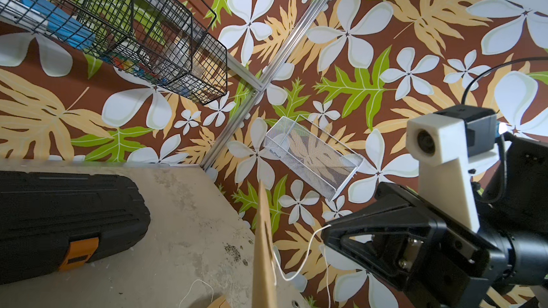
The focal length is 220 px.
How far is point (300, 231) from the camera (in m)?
0.726
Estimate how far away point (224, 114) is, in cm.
79.5
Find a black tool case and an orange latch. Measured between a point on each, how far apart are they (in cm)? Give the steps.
Black tool case: pixel (29, 225), depth ~ 27.2 cm
Orange latch: pixel (81, 249), depth ~ 30.7 cm
Difference in the image plane ~ 5.7 cm
Depth difference = 30.7 - 27.2 = 3.5 cm
Total distance = sqrt(difference in the image plane**2 + depth difference**2) = sqrt(5.7**2 + 3.5**2) = 6.7 cm
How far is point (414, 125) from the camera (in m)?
0.182
